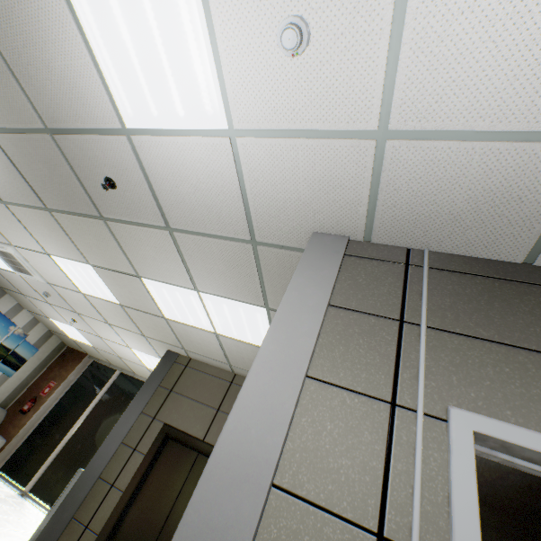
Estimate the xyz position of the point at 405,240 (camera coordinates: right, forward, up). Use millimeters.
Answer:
(981, 2104, 220)

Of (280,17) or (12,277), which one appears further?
(12,277)

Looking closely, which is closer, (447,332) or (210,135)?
(447,332)

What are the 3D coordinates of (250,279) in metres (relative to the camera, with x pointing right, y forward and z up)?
(-0.22, 3.15, -0.10)

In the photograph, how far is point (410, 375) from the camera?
1479mm

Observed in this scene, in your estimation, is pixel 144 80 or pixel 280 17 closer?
pixel 280 17

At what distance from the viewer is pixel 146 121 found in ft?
7.27

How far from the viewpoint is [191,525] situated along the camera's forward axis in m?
1.13

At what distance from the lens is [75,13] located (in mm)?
1850

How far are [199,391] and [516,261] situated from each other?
16.1 ft

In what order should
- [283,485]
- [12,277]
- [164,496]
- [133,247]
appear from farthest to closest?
1. [12,277]
2. [164,496]
3. [133,247]
4. [283,485]

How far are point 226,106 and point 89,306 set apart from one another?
5566mm

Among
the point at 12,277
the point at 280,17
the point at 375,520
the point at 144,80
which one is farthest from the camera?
the point at 12,277

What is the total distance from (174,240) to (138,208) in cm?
49

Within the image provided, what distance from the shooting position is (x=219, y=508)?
3.81 ft

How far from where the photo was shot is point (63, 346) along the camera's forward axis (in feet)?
31.1

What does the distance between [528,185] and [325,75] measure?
126cm

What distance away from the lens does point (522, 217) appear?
1.71m

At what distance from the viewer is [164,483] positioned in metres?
4.35

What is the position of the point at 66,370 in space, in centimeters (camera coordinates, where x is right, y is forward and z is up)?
(-639, 894, -313)

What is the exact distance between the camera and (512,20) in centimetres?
120

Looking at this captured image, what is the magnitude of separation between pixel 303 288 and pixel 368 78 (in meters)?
1.24

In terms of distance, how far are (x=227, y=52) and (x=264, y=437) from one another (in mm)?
2086
